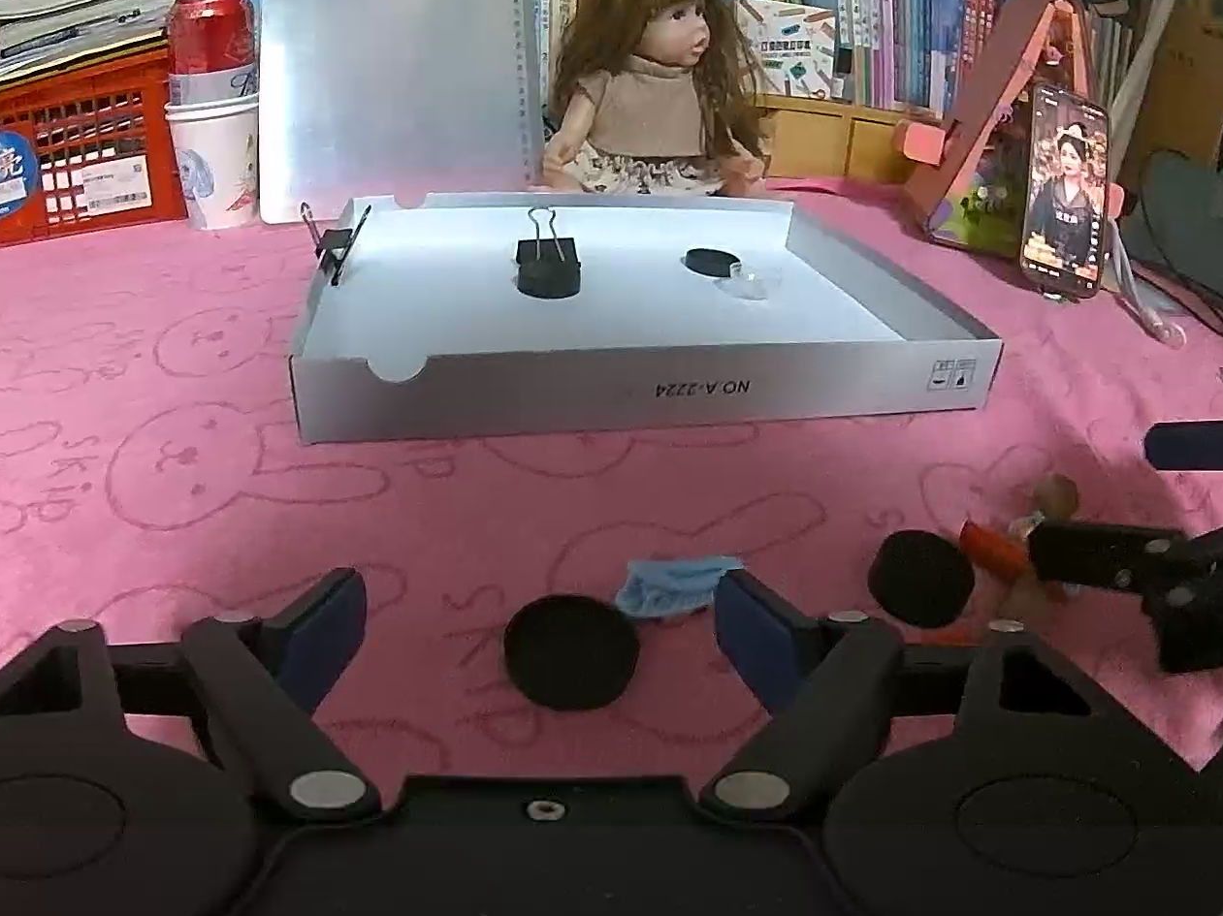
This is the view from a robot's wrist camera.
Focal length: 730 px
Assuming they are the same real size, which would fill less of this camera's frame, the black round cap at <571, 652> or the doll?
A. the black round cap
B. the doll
B.
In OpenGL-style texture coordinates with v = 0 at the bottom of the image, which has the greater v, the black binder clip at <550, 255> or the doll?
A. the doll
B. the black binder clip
A.
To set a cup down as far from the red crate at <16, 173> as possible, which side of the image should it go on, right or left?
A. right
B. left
A.
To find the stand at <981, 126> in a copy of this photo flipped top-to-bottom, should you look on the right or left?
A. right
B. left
A.
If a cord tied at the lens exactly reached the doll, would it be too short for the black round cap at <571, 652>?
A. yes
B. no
B.
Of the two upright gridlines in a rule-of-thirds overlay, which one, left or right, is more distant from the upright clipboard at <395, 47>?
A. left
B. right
B.
